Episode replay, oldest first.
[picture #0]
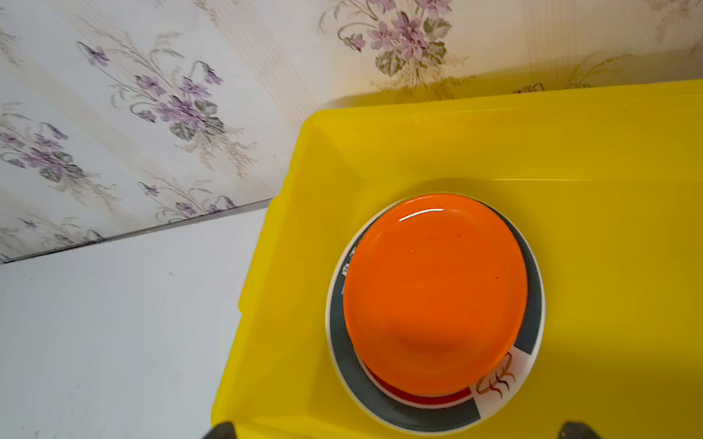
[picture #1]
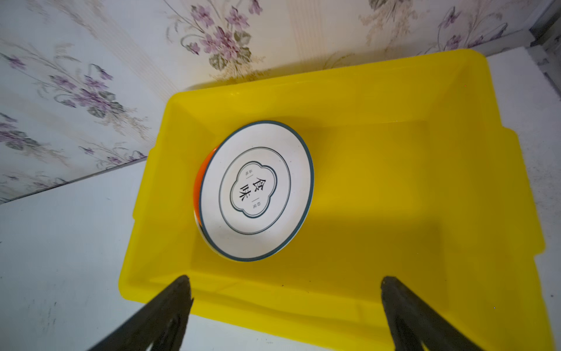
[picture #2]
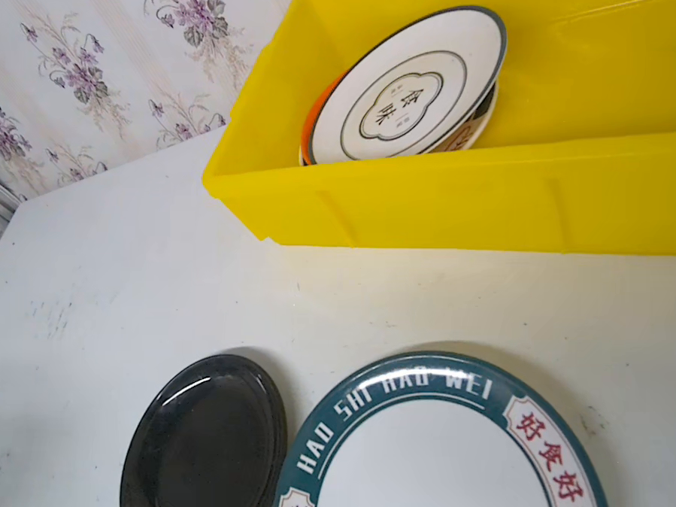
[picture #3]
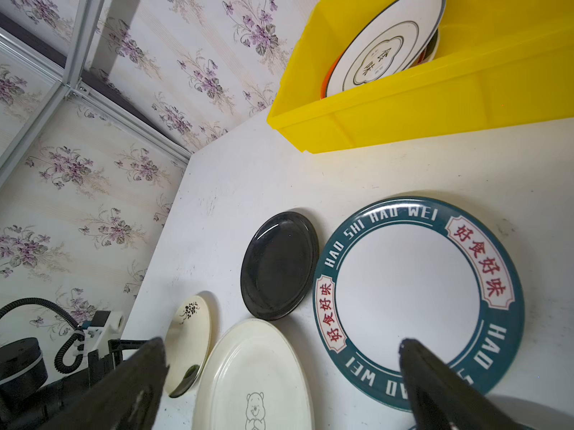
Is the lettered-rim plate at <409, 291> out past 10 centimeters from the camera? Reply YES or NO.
YES.

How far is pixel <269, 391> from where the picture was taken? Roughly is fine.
~29 centimeters.

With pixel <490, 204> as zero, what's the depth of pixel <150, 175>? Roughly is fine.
~61 centimeters.

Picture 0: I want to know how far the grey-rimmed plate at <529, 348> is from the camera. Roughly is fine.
~27 centimeters.

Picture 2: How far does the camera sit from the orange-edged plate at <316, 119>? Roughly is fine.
~49 centimeters.

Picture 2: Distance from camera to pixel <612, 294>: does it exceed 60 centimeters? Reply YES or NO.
NO.

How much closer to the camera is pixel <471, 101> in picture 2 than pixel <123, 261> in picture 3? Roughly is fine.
36 centimeters.

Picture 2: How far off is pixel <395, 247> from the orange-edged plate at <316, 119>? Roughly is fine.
~16 centimeters.

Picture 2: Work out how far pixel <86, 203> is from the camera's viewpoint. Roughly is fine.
~71 centimeters.

